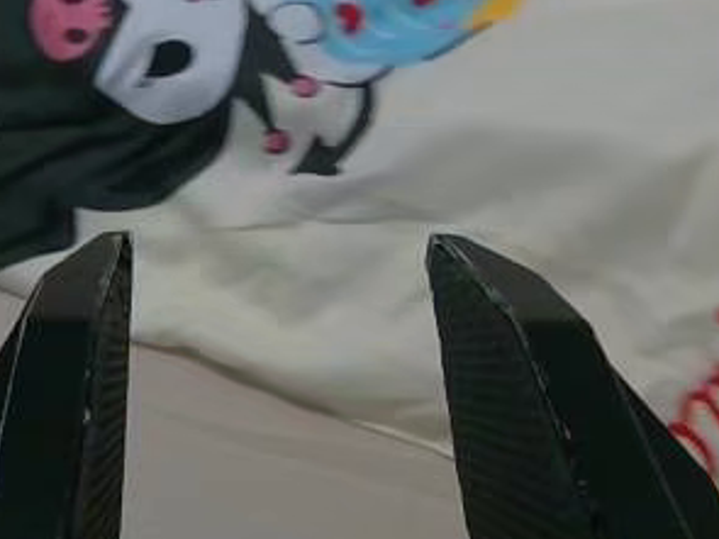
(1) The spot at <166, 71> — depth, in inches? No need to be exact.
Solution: It's roughly 16 inches from the lens.
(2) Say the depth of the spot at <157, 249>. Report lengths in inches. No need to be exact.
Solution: 16 inches or so.
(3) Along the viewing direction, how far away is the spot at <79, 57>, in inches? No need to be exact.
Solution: Somewhere near 16 inches.
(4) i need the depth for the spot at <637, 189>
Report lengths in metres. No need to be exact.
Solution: I'd say 0.37 metres.
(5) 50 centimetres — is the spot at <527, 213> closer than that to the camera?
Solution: Yes
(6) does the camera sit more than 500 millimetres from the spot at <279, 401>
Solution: No
